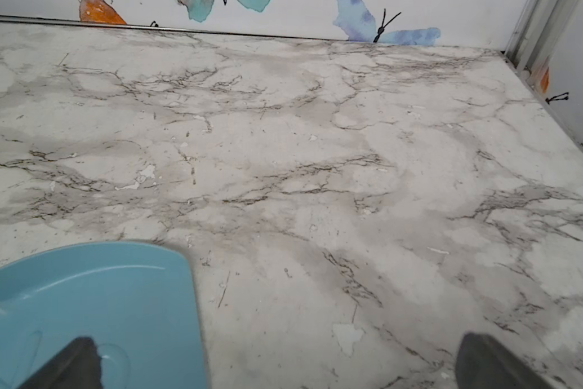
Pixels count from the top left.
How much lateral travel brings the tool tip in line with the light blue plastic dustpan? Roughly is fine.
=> For the light blue plastic dustpan: 9 centimetres left.
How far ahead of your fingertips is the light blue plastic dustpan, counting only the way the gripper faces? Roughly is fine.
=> Estimated 8 centimetres.
